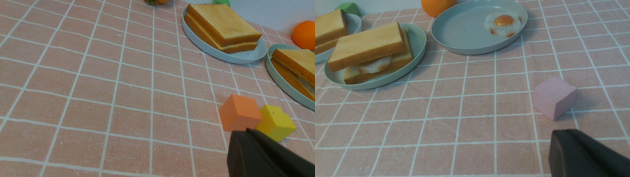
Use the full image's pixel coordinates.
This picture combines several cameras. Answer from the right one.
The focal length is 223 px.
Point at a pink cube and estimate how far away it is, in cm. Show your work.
Pixel: (554, 97)
Opposite edges: (535, 87), (571, 107)
Size in pixels = sqrt((571 - 535)**2 + (107 - 87)**2) = 41 px
Physical size ~ 5.0 cm
Distance = focal length * physical size / size in pixels = 223 * 5.0 / 41 = 27.2 cm
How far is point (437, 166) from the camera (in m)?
0.253
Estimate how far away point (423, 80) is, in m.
0.362
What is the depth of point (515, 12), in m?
0.447
